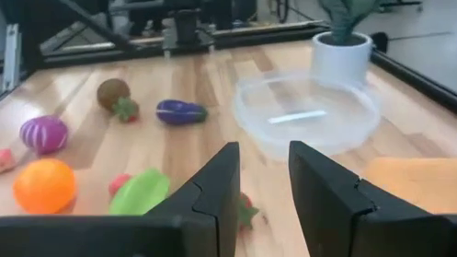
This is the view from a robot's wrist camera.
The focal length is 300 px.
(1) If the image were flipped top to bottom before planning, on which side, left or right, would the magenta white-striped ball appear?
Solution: Left.
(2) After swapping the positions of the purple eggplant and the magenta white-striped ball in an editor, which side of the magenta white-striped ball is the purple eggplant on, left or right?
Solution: Left.
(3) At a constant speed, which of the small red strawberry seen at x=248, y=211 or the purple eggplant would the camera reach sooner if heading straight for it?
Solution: The small red strawberry.
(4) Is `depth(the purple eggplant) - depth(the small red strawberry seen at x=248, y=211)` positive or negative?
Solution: Positive.
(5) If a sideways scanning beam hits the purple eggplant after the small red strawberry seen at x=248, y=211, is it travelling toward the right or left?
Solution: Left.
